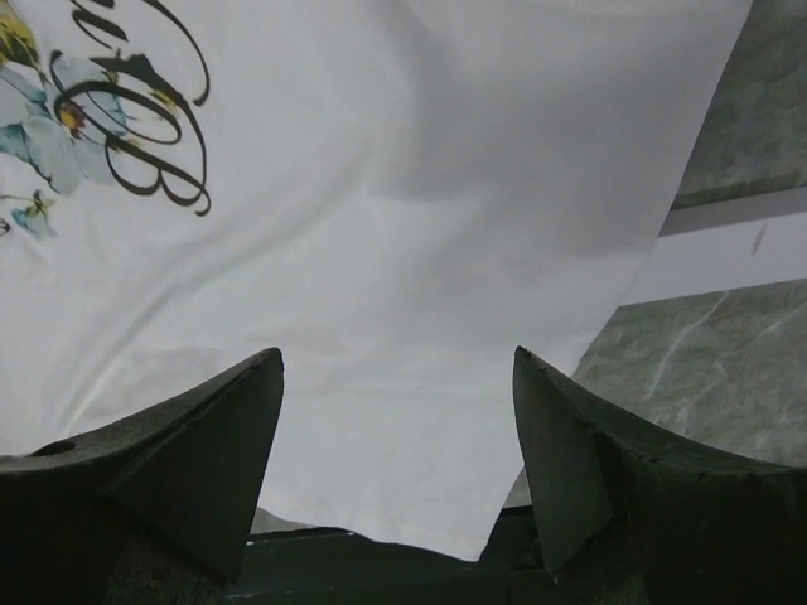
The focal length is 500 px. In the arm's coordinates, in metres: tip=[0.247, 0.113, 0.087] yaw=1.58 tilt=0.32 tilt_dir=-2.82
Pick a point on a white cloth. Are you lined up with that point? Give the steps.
White cloth: pixel (421, 188)
Going straight down, the gripper lands at: (420, 250)
Gap right in the image ≈ 0.000 m
Gap up in the image ≈ 0.028 m
Image right, in the arm's axes = (cos(yaw), sin(yaw)) = (cos(1.58), sin(1.58)) = (-0.009, 1.000)
Image up, in the arm's axes = (-sin(yaw), cos(yaw)) = (-1.000, -0.009)
Move = gap right × image right + gap up × image up = 0.000 × (-0.009, 1.000) + 0.028 × (-1.000, -0.009) = (-0.028, 0.000) m
Goal = tip + move = (0.247, 0.113) + (-0.028, 0.000) = (0.219, 0.113) m
Distance to move = √((-0.028)² + 0.000²) = 0.028 m
Lined up (within 0.02 m)? 0.028 ≥ 0.02, so no
